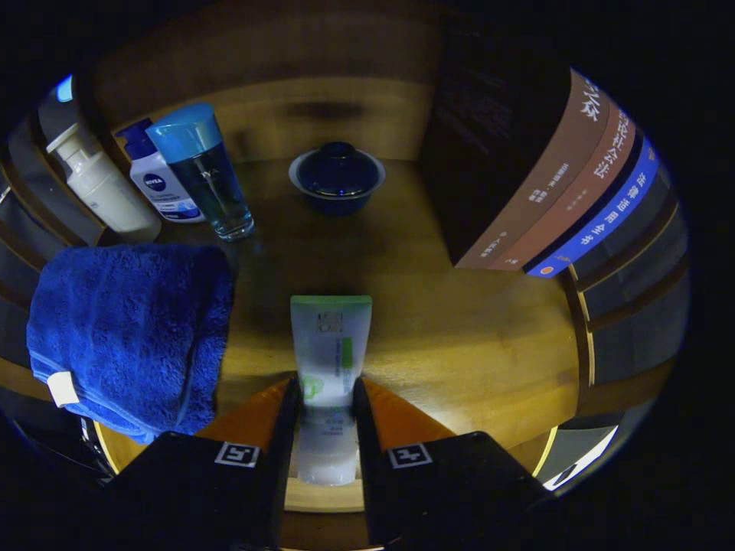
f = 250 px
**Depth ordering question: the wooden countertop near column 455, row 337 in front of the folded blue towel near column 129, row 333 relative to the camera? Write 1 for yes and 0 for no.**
0

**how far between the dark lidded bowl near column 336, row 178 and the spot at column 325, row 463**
Approx. 211 millimetres

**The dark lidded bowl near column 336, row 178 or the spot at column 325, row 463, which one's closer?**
The spot at column 325, row 463

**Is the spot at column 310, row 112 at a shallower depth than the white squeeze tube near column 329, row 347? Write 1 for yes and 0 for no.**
0

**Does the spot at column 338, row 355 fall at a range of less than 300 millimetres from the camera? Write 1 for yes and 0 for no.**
1

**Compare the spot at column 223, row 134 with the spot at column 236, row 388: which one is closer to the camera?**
The spot at column 236, row 388

